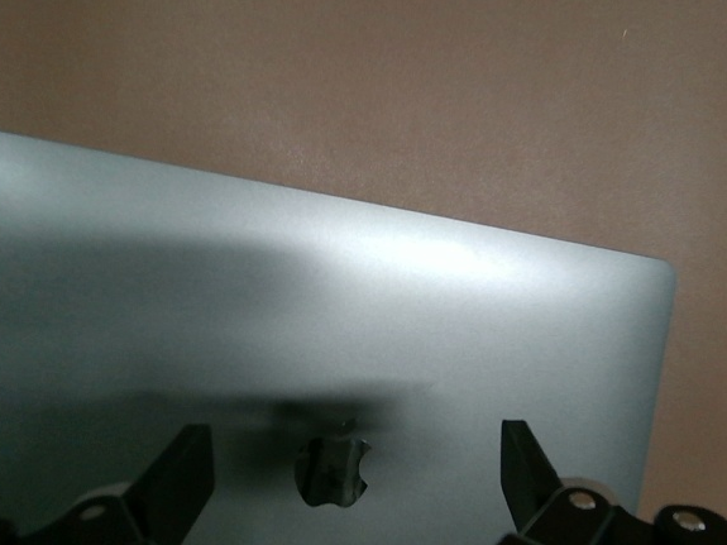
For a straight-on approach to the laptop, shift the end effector 76 mm left and 41 mm up.
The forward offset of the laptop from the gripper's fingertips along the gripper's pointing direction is 22 mm.
